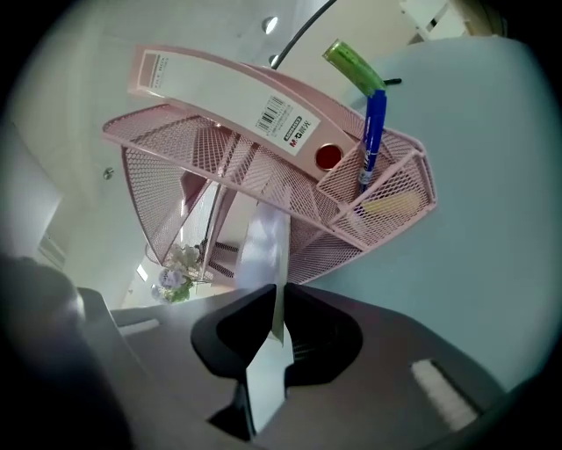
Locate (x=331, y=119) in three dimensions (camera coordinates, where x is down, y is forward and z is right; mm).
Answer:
(-95, 104, 47)

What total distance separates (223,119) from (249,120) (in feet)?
0.084

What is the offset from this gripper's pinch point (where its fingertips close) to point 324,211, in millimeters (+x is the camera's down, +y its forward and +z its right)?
(-61, 14, 47)

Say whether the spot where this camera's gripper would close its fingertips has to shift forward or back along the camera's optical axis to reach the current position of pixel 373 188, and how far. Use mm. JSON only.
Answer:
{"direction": "back", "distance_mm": 29}

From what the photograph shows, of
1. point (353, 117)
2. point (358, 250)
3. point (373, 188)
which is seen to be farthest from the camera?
point (358, 250)

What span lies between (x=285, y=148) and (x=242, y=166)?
2.04 inches

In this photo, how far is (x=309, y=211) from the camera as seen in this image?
0.107 m

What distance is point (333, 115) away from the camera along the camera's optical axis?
106 millimetres

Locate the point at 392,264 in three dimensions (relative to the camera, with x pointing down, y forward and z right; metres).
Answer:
(0.045, 0.109, 0.113)

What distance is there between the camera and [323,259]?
193mm

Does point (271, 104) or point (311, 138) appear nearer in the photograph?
point (271, 104)

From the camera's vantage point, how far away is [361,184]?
124 millimetres

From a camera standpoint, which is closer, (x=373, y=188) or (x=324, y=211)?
(x=373, y=188)

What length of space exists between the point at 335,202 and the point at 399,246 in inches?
3.32

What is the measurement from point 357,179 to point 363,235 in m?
0.060

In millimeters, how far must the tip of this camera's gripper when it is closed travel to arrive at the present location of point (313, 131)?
140

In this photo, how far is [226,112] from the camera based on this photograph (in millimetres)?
94

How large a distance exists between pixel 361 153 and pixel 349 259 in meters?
0.124

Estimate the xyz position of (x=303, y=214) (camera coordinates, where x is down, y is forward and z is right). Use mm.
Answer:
(-5, 100, 16)

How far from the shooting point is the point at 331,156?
0.123 m

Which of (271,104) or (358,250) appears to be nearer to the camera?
(271,104)

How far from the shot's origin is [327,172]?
0.136m

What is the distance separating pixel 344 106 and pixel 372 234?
135 millimetres

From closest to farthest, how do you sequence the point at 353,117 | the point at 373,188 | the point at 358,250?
the point at 373,188 → the point at 353,117 → the point at 358,250

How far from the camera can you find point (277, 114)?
9.8 centimetres

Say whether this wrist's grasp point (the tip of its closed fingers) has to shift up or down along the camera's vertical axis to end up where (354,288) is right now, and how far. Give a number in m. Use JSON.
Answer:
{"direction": "down", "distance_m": 0.029}

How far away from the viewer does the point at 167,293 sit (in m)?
0.255
